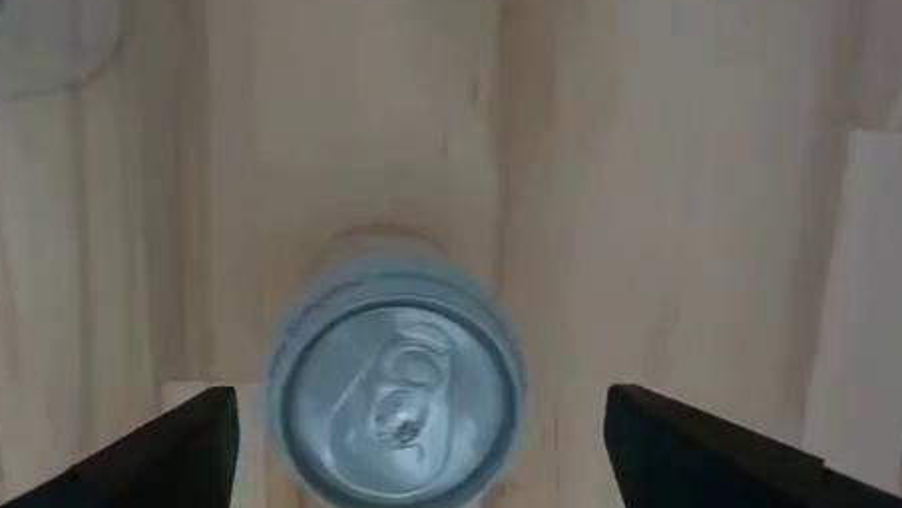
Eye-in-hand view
Distance from the claw tips to the can at pixel [395, 391] is estimated at 3.5 cm.
